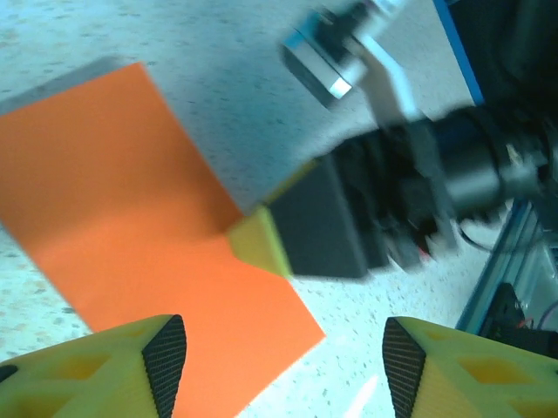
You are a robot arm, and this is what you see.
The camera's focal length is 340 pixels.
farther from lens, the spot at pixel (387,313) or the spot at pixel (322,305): the spot at pixel (387,313)
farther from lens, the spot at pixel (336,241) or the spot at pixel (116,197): the spot at pixel (116,197)
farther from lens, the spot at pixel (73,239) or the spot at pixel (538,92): the spot at pixel (73,239)
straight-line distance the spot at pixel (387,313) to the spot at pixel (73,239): 26.1 cm
